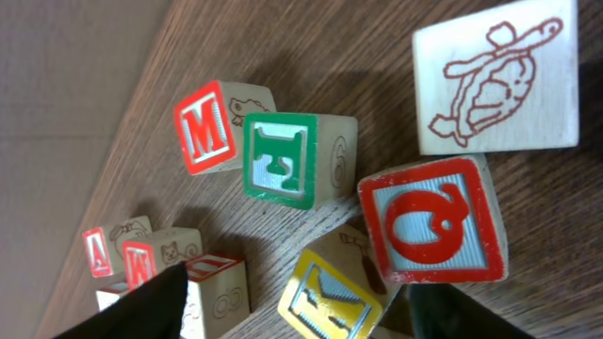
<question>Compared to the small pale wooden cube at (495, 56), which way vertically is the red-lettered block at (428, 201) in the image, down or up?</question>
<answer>down</answer>
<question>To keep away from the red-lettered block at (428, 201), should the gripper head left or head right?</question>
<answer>left</answer>
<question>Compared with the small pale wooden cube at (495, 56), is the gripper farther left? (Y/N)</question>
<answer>Y</answer>
